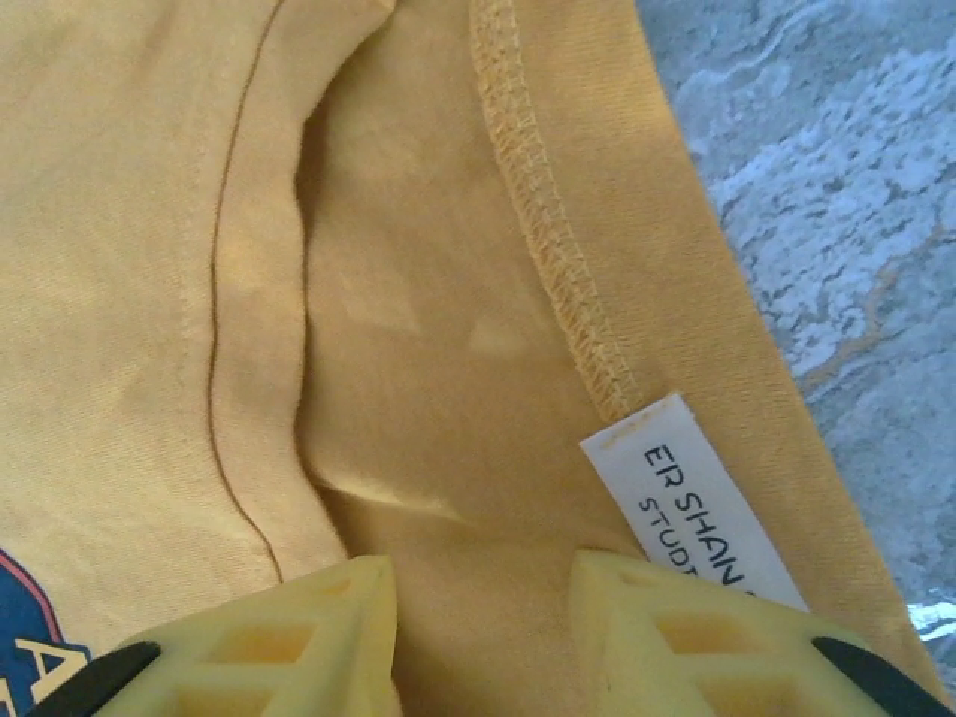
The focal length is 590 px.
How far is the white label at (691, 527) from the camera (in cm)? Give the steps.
True size: about 1.6 cm
Edges: (647, 554), (741, 497)
Apparent size = sqrt((741 - 647)^2 + (554 - 497)^2) = 110 px
Depth = focal length * true size / apparent size = 590 * 1.6 / 110 = 8.6 cm
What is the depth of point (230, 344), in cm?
10.0
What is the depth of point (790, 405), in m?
0.078
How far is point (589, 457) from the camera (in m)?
0.087
